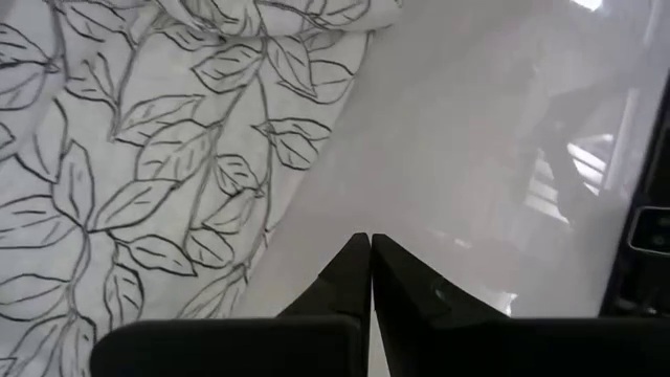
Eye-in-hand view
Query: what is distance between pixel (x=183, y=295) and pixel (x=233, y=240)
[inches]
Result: 1.8
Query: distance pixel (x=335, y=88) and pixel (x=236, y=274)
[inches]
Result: 6.0
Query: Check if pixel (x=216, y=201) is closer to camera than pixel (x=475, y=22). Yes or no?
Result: Yes.
